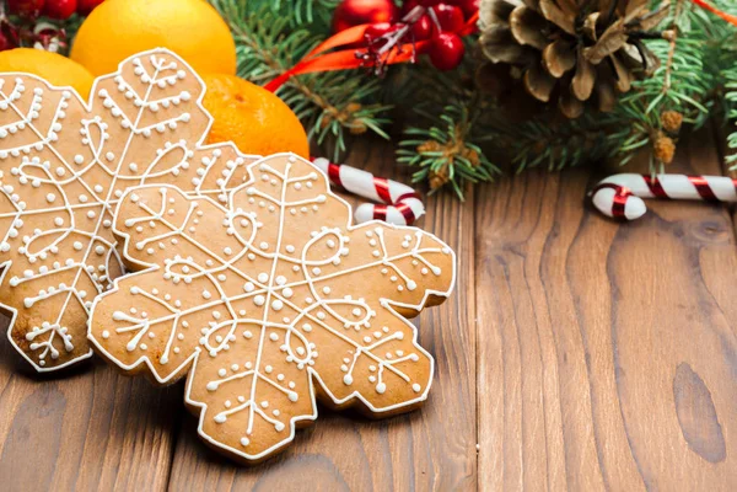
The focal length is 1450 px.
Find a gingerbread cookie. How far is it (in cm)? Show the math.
Location: (270, 305)
Edge pixels: (101, 295), (442, 300)
Size in pixels = sqrt((442 - 101)^2 + (300 - 295)^2) = 341 px
True size: about 10.3 cm
Distance from the camera = focal length * true size / size in pixels = 1450 * 10.3 / 341 = 43.8 cm
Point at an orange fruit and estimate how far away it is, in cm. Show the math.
Location: (252, 118)
Edge pixels: (203, 78), (308, 151)
Size in pixels = sqrt((308 - 203)^2 + (151 - 78)^2) = 128 px
True size: about 4.3 cm
Distance from the camera = focal length * true size / size in pixels = 1450 * 4.3 / 128 = 48.7 cm
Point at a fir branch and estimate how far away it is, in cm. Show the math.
Location: (447, 149)
Edge pixels: (418, 111), (489, 180)
Size in pixels = sqrt((489 - 418)^2 + (180 - 111)^2) = 99 px
True size: about 3.6 cm
Distance from the camera = focal length * true size / size in pixels = 1450 * 3.6 / 99 = 52.7 cm
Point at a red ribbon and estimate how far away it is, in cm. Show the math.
Location: (355, 54)
Edge pixels: (264, 86), (473, 27)
Size in pixels = sqrt((473 - 264)^2 + (86 - 27)^2) = 217 px
True size: about 7.8 cm
Distance from the camera = focal length * true size / size in pixels = 1450 * 7.8 / 217 = 52.1 cm
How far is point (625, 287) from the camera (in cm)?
49.0
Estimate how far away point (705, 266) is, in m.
0.500
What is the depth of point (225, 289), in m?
0.435
